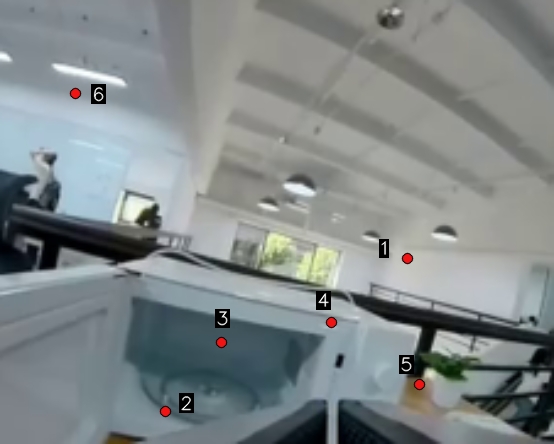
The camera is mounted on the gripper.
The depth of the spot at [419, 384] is 89.5 centimeters.
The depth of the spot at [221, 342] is 56.0 centimeters.
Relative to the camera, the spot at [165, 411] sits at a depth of 40.3 centimeters.
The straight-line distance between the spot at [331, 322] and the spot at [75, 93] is 608.7 centimeters.
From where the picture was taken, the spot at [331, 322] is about 42.6 centimeters away.
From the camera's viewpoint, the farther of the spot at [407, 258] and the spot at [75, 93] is the spot at [407, 258].
